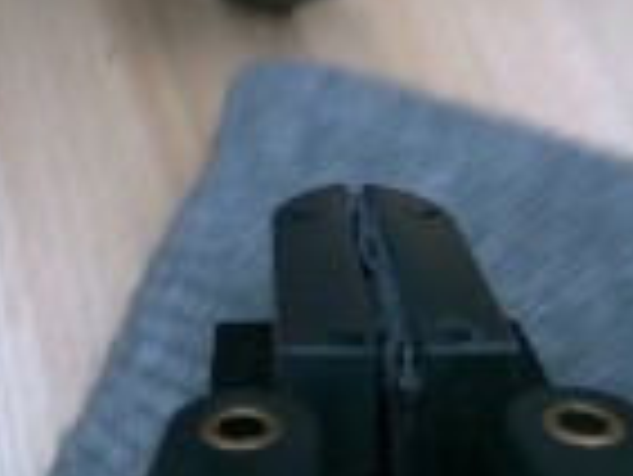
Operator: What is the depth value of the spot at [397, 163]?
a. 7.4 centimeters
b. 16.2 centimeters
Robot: b
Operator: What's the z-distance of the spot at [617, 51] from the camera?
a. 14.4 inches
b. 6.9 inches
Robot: b
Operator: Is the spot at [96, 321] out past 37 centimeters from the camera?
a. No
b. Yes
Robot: a
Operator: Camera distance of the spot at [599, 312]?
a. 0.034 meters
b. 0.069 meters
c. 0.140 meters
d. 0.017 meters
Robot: c
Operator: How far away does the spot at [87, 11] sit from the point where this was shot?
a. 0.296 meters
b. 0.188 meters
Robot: b
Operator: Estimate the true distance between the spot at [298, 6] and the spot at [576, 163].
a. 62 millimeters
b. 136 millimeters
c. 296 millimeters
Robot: a
